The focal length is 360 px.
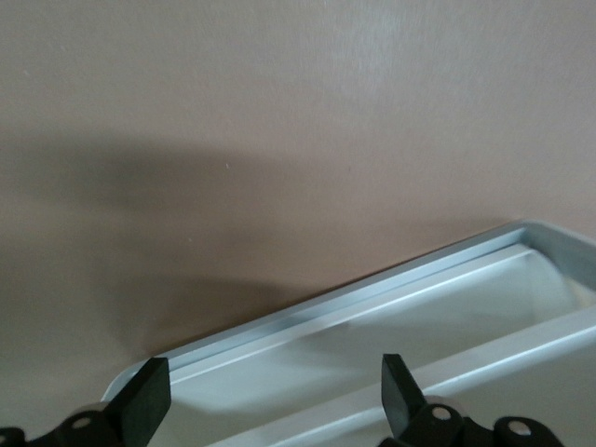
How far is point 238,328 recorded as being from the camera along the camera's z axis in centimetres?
22.5

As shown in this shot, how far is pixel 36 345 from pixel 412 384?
9.09 inches

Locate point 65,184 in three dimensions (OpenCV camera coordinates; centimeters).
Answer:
(-12.8, -2.3, 19.4)

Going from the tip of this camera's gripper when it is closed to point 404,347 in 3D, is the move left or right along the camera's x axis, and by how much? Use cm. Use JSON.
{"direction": "right", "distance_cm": 7.1}

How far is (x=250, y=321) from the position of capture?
0.745ft

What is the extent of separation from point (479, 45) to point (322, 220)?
124 mm

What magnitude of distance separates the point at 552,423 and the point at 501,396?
0.102 ft

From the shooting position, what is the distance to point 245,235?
0.21 metres

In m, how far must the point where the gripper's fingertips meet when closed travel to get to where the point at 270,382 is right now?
0.06

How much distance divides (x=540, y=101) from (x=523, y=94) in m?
0.01

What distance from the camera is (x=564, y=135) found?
20.8 centimetres

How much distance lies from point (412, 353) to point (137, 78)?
21.2cm

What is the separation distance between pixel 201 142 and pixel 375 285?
0.13m

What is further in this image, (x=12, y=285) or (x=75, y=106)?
(x=12, y=285)

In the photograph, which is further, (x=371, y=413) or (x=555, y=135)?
(x=555, y=135)

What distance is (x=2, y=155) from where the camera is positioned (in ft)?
0.61

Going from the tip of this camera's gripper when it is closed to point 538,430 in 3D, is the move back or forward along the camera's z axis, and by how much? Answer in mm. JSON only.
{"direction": "back", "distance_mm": 71}

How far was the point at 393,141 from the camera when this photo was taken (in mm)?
201

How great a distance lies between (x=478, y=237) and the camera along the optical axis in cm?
22.2

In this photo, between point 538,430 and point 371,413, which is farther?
point 371,413

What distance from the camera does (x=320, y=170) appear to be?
0.666ft

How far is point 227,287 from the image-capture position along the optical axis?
22.3 cm

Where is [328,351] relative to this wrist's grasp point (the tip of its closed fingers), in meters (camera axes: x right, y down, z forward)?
(0.027, 0.012, 0.050)

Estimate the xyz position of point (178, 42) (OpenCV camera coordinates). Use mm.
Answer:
(-60, -91, 175)

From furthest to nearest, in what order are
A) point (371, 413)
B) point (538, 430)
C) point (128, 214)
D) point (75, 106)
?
point (128, 214) → point (75, 106) → point (371, 413) → point (538, 430)

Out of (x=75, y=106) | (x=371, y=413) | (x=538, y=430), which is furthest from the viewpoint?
(x=75, y=106)

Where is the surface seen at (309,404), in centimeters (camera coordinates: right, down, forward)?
(0.5, 10.7, 21.7)
